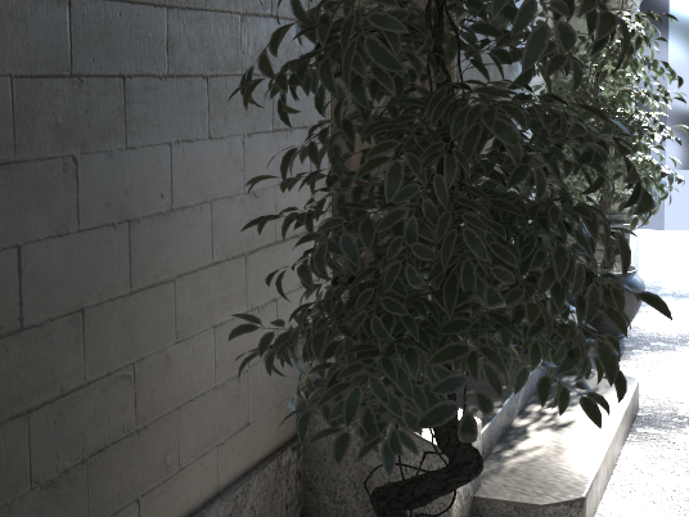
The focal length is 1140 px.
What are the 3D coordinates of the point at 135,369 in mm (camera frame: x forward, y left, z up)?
(2195, 403, -214)

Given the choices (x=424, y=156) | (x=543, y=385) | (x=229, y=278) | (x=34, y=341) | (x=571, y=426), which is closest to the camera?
(x=424, y=156)

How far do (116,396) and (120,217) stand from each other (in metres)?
0.34

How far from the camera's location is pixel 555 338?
1.90 meters

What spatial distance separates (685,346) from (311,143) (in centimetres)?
367

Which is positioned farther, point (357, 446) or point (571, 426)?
point (571, 426)

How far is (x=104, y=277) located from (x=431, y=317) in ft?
1.97

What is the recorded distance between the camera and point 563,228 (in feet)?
6.58

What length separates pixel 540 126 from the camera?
6.66 feet

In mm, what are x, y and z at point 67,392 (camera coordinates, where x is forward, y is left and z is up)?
(1983, 484, -234)

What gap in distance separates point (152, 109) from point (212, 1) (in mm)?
350

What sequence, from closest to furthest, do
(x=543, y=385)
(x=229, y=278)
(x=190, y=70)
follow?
(x=543, y=385), (x=190, y=70), (x=229, y=278)

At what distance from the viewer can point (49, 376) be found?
1932 millimetres

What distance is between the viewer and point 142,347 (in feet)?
7.27

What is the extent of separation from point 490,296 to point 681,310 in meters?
4.43

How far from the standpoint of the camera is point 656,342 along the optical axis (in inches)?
207

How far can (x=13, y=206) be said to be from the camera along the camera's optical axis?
1.82 metres

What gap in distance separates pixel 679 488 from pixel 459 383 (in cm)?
189

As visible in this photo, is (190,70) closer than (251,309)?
Yes

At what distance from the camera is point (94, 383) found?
2.06m

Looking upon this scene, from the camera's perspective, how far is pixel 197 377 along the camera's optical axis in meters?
2.44

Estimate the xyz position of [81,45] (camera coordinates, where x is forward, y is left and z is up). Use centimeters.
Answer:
(197, 46, 37)
